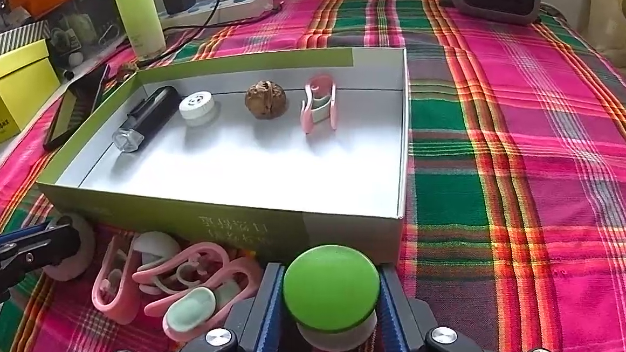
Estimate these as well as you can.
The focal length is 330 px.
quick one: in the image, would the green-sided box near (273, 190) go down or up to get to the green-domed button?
Down

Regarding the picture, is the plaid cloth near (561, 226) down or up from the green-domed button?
Up

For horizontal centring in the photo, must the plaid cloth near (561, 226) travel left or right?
Left

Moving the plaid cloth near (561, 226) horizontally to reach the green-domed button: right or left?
Left

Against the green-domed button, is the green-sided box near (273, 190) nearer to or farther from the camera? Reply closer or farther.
Farther

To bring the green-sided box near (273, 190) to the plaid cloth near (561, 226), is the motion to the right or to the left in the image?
Right

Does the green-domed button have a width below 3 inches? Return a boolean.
True

